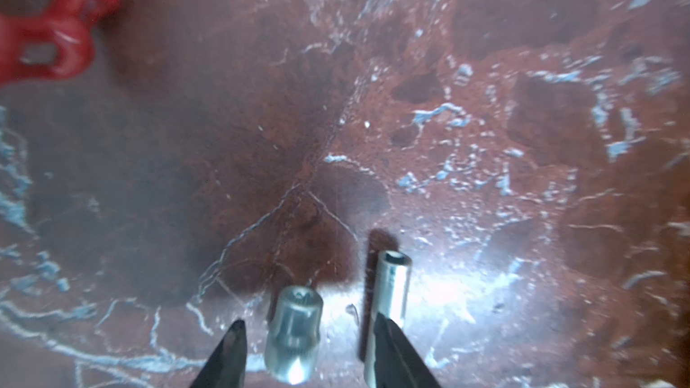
Operator: In a mirrored, selfie-style preview of this shot, which way from the long socket at column 392, row 264 is the red valve handwheel: left or right?
Robot: Right.
Operator: Cutting away the image from the top down, is the red valve handwheel gone before the short socket at column 293, row 327?
Robot: Yes.
Operator: Which way must the camera pan, left or right, for the red valve handwheel to leave the frame without ever passing the middle?
Robot: Right.
Operator: Using top-left origin pixel coordinates, which of the red valve handwheel or the short socket at column 293, row 327 has the maximum vertical coordinate?
Robot: The short socket.
